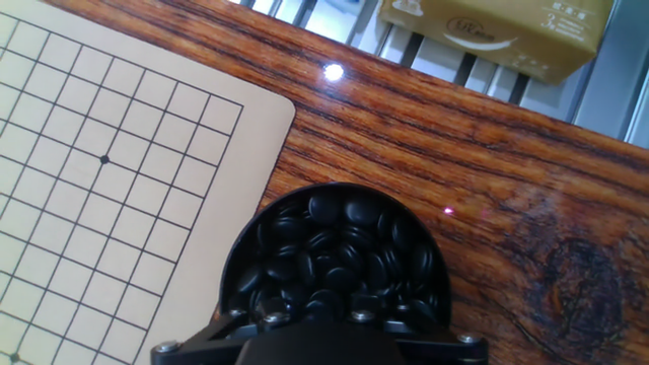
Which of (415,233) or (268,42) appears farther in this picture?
(268,42)

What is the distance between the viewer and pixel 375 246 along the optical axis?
0.26 meters

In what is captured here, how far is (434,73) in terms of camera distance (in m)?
0.32

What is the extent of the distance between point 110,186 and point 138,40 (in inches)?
4.02

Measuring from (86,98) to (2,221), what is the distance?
0.315 ft

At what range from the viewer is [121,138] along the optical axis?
1.010ft

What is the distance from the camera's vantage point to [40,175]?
0.995 ft

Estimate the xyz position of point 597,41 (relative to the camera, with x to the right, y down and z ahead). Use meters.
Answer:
(0.159, -0.081, 0.270)

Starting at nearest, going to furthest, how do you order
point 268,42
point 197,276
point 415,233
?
point 415,233, point 197,276, point 268,42

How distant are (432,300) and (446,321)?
0.01 meters

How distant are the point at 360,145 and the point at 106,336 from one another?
0.20m

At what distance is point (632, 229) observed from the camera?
0.31 meters

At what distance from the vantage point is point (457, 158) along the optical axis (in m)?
0.31

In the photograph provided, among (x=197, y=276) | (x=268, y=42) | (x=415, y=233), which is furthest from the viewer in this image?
(x=268, y=42)

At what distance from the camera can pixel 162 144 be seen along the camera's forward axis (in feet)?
1.01

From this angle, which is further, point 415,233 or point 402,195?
point 402,195

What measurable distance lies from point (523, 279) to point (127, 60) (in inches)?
11.98

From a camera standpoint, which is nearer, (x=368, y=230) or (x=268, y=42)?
(x=368, y=230)

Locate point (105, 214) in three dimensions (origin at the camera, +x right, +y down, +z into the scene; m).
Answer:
(-0.145, 0.024, 0.301)

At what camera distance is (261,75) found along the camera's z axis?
317 mm

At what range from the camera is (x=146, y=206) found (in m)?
0.30

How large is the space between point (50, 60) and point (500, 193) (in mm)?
319

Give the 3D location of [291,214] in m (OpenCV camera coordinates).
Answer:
(-0.021, 0.021, 0.262)
